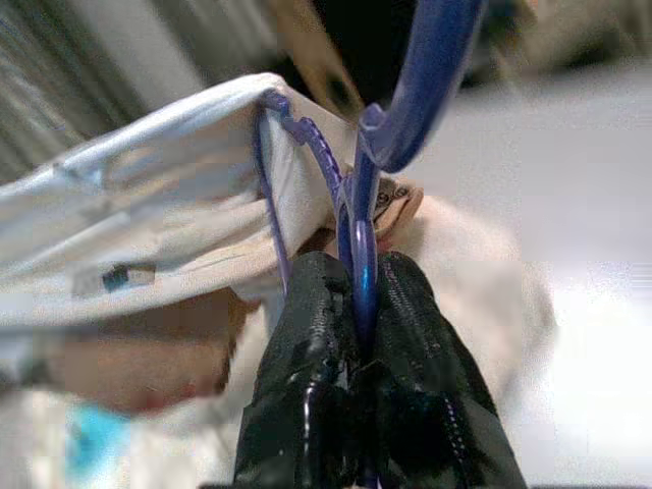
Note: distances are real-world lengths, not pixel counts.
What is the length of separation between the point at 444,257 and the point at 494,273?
64 mm

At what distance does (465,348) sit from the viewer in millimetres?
69

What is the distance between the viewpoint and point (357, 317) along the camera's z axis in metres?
0.07

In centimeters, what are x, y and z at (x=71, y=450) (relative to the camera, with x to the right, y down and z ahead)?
(-21.3, 17.7, 34.3)

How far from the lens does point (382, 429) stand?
62 millimetres

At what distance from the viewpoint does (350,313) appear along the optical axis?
0.242 ft

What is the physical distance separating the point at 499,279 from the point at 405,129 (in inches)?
12.90

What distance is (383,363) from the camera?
6.4 cm

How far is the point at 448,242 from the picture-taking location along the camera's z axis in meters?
0.43

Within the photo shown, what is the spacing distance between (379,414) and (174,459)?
323 mm

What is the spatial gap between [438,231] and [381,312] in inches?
15.94

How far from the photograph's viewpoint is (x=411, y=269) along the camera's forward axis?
0.270ft

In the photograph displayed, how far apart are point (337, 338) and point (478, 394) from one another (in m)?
0.02

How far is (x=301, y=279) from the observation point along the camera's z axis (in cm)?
7.9

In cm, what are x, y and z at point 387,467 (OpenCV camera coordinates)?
(1.0, 3.5, 6.2)

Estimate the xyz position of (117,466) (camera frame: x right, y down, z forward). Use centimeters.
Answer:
(-16.9, 18.4, 33.2)

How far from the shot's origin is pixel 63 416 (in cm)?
37.3
